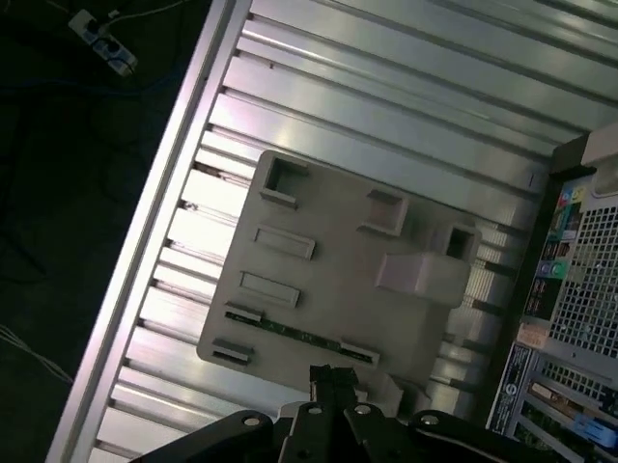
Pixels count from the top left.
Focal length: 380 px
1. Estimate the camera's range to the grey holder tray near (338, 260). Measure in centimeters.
Its depth is about 36.0 centimetres.
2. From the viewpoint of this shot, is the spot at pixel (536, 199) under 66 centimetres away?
yes
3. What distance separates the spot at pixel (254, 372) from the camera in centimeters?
Close to 35.5 centimetres.
